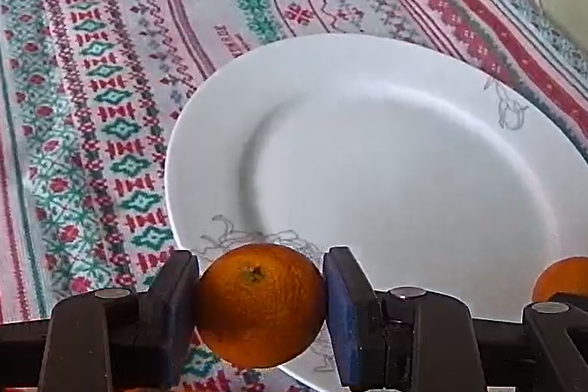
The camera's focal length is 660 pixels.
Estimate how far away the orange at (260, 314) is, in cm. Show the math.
Real span ~ 2.6 cm
Endpoints: (260, 245), (260, 367)
Apparent span = 367 - 245 = 122 px
Depth = focal length * real span / apparent span = 660 * 2.6 / 122 = 14.1 cm
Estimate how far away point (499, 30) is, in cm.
38.8
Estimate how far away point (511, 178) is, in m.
0.293
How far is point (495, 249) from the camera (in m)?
0.260
